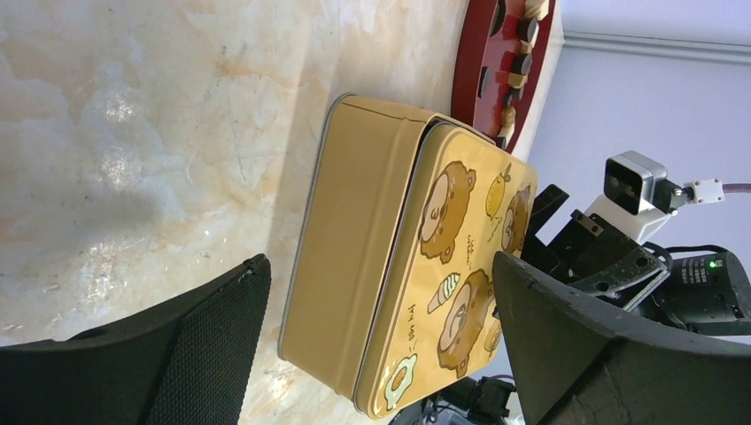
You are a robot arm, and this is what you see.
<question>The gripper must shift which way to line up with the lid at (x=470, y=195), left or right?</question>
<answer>right</answer>
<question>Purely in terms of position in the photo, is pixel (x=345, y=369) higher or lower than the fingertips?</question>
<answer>lower</answer>
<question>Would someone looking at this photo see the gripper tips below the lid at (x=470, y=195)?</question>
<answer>yes</answer>
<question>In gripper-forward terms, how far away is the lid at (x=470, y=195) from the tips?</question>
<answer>84 mm</answer>
